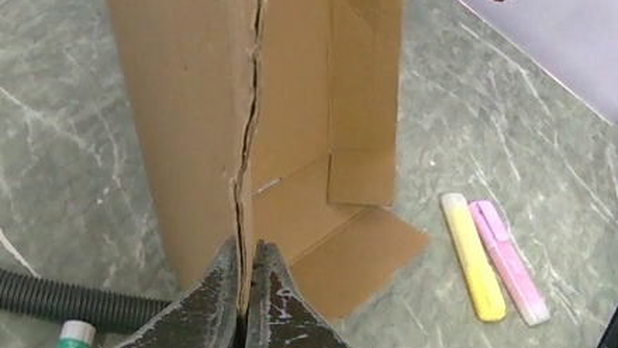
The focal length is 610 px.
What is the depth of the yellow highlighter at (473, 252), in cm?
54.1
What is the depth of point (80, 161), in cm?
46.4
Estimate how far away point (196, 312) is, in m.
0.098
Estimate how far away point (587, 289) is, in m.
0.554
